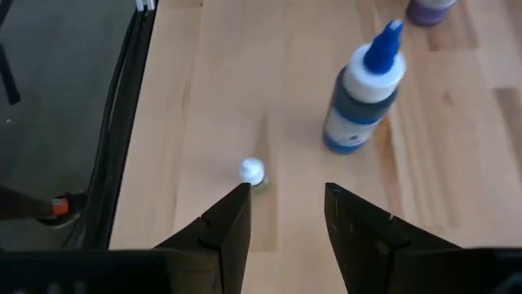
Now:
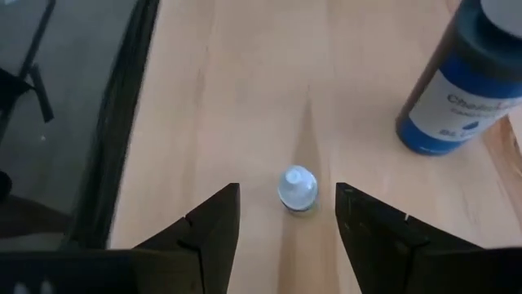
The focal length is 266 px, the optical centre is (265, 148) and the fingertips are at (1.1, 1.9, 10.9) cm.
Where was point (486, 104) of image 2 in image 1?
[358, 127]
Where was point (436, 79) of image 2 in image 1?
[334, 111]
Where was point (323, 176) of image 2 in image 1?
[272, 165]
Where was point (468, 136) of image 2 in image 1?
[357, 143]
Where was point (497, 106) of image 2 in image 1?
[364, 128]
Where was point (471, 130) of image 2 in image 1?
[356, 139]
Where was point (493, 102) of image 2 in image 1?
[360, 125]
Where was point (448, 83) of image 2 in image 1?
[338, 114]
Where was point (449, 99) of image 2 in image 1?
[341, 122]
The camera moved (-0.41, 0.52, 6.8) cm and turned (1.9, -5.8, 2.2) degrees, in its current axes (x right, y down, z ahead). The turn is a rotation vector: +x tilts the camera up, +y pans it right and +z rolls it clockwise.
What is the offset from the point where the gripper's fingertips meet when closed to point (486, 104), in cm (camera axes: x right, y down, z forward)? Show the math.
Match in image 1: (358, 127)
Lens distortion: small
With the camera's turn undone = (358, 127) rotated by (-1.9, 5.8, -2.2) degrees = (388, 131)
Parallax in x = 388 - 486 = -98 px
Pixels from centre = 388 - 265 = 123 px
Depth = (focal length * move right - pixels from centre * move ahead) / parallax = (266 * (-0.41) - 123 * 6.8) / (-98) = (-109.06 - 836.4) / (-98) = -945.46 / (-98) = 9.6 cm
Right of the camera = (x - centre x) * depth / focal length = (486 - 265) * 9.6 / 266 = 8.0 cm
Down from the camera = (y - centre y) * depth / focal length = (104 - 148) * 9.6 / 266 = -1.6 cm
From the fingertips = (right, down, depth) - fingertips = (8.0, -1.6, 9.6) - (1.1, 1.9, 10.9) = (6.9, -3.5, -1.3) cm
Between the fingers? no
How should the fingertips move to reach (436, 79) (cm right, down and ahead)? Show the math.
Match in image 1: (334, 111)
Lens distortion: small
With the camera's turn undone = (334, 111) rotated by (-1.9, 5.8, -2.2) degrees = (362, 116)
Parallax in x = 362 - 436 = -74 px
Pixels from centre = 362 - 265 = 97 px
Depth = (focal length * move right - pixels from centre * move ahead) / parallax = (266 * (-0.41) - 97 * 6.8) / (-74) = (-109.06 - 659.6) / (-74) = -768.66 / (-74) = 10.4 cm
Right of the camera = (x - centre x) * depth / focal length = (436 - 265) * 10.4 / 266 = 6.7 cm
Down from the camera = (y - centre y) * depth / focal length = (79 - 148) * 10.4 / 266 = -2.7 cm
From the fingertips = (right, down, depth) - fingertips = (6.7, -2.7, 10.4) - (1.1, 1.9, 10.9) = (5.6, -4.6, -0.5) cm
Between the fingers? no
